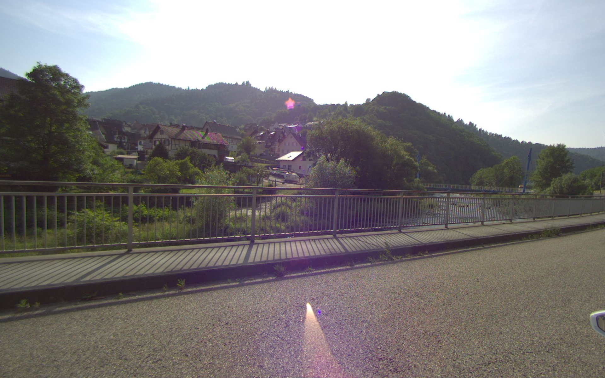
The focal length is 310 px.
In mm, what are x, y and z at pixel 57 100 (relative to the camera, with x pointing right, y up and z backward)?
(-22887, 8079, -28688)

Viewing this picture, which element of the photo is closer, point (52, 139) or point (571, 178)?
point (52, 139)

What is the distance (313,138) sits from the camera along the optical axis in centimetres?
6077

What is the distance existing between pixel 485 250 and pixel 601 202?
80.0ft

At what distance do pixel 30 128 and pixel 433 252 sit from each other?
33342 mm

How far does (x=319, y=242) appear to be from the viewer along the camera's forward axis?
21.9 ft

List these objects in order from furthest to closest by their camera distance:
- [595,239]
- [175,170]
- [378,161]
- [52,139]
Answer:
[378,161], [175,170], [52,139], [595,239]

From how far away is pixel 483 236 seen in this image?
366 inches

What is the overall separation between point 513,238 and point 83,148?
36.2m

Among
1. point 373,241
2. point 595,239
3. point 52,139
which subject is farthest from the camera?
point 52,139

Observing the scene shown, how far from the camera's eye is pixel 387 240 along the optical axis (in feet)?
23.3

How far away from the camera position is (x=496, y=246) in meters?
8.18

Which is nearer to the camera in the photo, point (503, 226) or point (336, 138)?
point (503, 226)

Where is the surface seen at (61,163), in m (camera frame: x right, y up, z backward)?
(-22.58, 2.43, -28.77)

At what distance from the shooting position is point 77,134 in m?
30.0

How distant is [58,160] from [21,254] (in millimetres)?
13438

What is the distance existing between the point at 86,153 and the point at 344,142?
3945 centimetres

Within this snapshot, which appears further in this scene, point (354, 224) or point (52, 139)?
point (52, 139)

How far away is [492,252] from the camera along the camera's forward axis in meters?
7.33

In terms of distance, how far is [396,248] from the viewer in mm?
7218

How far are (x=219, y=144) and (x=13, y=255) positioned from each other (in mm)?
61742

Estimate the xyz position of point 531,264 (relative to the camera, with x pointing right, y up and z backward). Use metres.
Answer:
(4.54, -1.40, -6.22)

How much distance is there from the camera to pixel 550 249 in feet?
25.8
